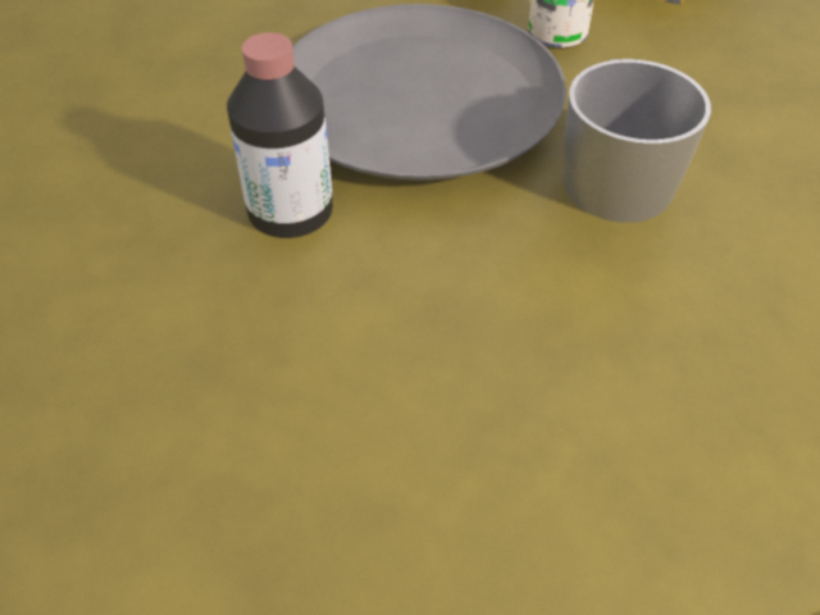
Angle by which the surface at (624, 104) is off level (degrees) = 85°
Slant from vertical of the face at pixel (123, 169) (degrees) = 90°
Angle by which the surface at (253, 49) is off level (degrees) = 1°
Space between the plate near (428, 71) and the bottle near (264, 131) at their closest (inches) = 0.4 inches
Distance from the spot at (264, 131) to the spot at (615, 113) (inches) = 10.6 inches
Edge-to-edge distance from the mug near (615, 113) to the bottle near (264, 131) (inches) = 6.5 inches
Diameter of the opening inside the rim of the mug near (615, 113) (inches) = 3.5 inches
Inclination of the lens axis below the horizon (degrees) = 50°
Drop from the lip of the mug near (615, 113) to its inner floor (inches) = 2.9 inches
